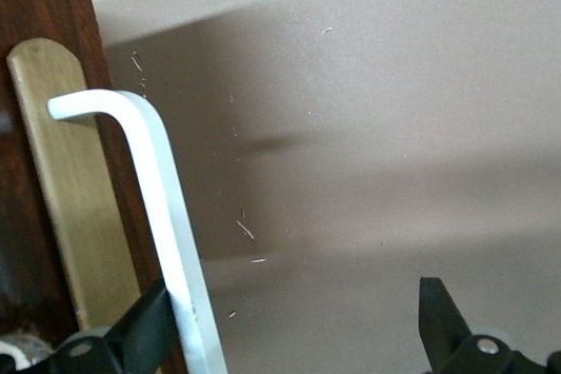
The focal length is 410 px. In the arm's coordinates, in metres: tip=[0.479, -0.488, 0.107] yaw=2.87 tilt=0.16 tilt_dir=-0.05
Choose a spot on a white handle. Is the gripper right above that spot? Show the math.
White handle: pixel (135, 113)
Spot straight below the gripper: (337, 204)
Offset right in the image ≈ -0.050 m
Offset up in the image ≈ 0.073 m
Image right, in the arm's axes = (cos(yaw), sin(yaw)) = (cos(2.87), sin(2.87)) = (-0.963, 0.268)
Image up, in the arm's axes = (-sin(yaw), cos(yaw)) = (-0.268, -0.963)
Move = offset right · image right + offset up · image up = -0.050 · (-0.963, 0.268) + 0.073 · (-0.268, -0.963) = (0.029, -0.084) m
New position = tip + move = (0.479, -0.488) + (0.029, -0.084) = (0.508, -0.572) m
Distance to move = √(0.029² + (-0.084)²) = 0.089 m
Lined up (within 0.02 m)? 0.089 ≥ 0.02, so no
